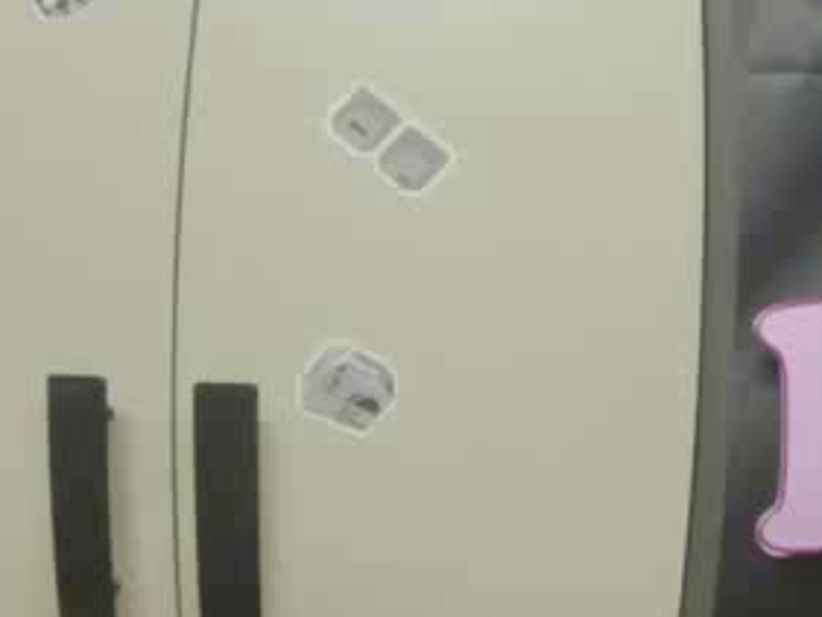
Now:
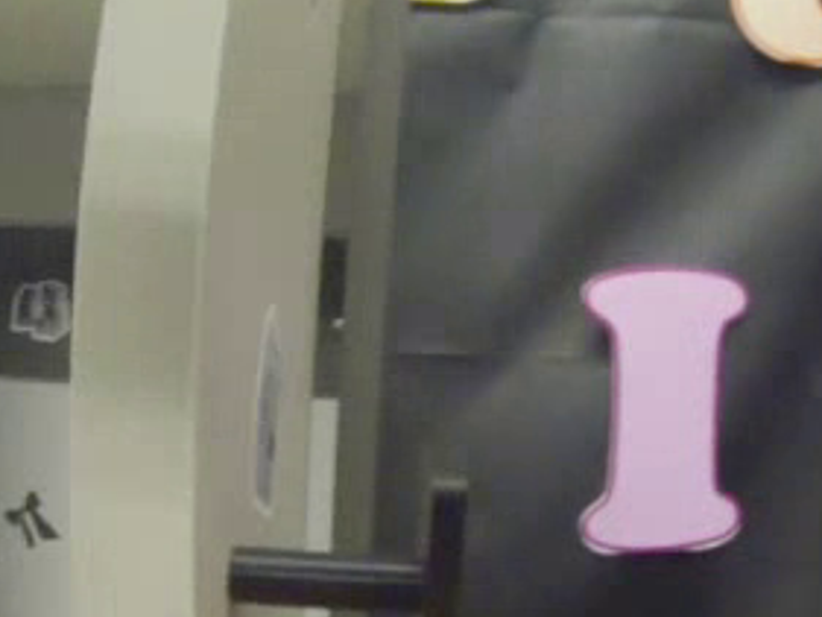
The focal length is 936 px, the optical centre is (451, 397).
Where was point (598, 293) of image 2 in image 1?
[767, 325]
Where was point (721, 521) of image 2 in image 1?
out of view
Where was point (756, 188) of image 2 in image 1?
out of view
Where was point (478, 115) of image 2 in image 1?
hidden
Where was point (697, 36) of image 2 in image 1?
out of view
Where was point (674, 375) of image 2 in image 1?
out of view
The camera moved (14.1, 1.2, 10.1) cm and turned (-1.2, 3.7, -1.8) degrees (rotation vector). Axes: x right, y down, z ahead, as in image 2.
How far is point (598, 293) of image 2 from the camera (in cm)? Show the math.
In image 1: (767, 325)
Lens distortion: too large to triangulate
Estimated depth ≈ 90.8 cm
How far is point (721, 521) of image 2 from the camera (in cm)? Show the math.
In image 1: out of view, so can't triangulate
Estimated depth ≈ 93.9 cm
